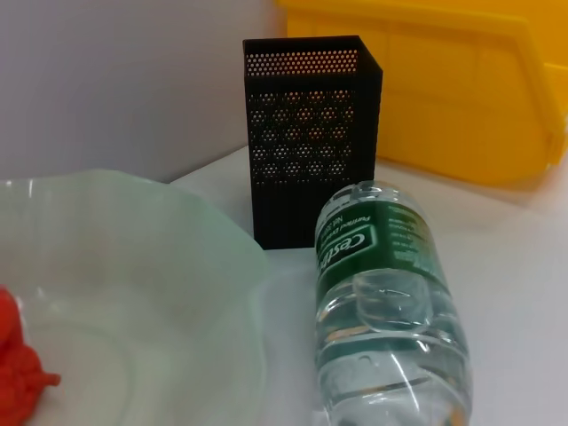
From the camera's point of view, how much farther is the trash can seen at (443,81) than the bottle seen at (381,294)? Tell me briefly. Just about 154 mm.
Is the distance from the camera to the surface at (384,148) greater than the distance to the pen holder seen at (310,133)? Yes.
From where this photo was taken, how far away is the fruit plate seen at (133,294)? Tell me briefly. The camera is 294 mm from the fruit plate seen at (133,294).
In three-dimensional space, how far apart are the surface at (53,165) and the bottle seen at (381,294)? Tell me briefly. It's about 222 mm.
